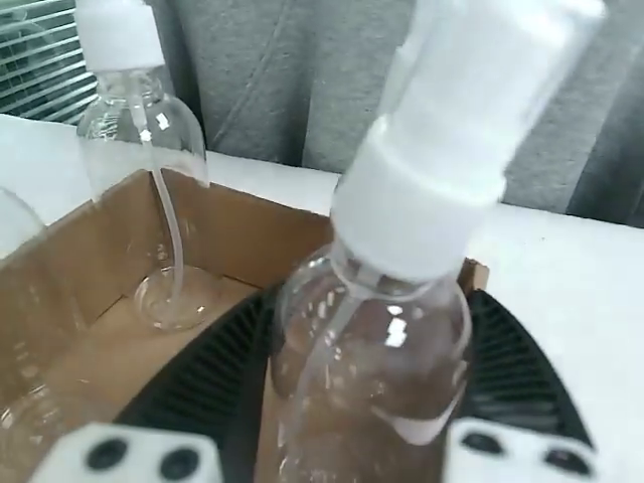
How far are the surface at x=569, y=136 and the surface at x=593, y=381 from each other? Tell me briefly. That's roughly 17.9 cm.
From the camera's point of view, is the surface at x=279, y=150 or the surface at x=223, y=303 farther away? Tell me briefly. My answer is the surface at x=279, y=150.
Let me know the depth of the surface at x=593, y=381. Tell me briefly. 21.0 cm, roughly.
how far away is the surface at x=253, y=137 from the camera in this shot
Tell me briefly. It's 36.9 cm away.
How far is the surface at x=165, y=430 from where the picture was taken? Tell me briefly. Looks like 8.0 cm.
